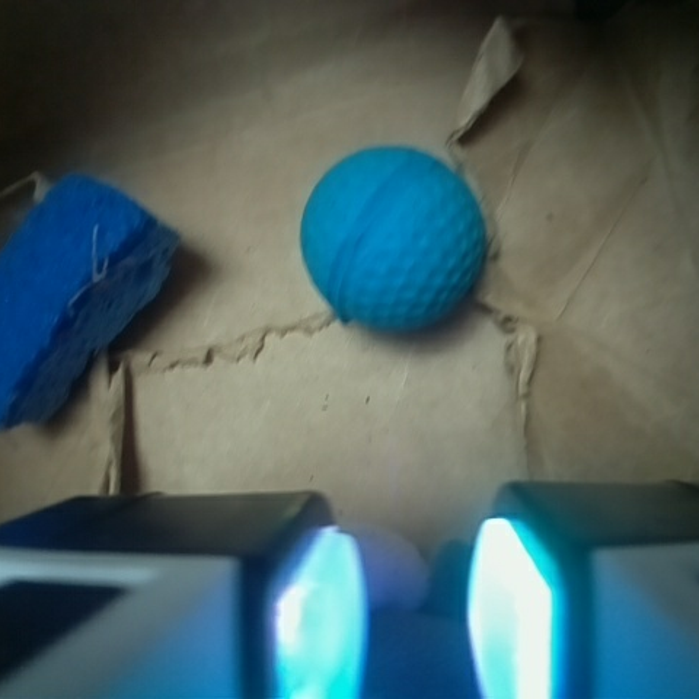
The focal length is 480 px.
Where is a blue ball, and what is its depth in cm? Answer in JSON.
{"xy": [393, 236], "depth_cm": 9.0}
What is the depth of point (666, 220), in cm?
11.6
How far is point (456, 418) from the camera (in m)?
0.12
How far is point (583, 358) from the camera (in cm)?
11.5
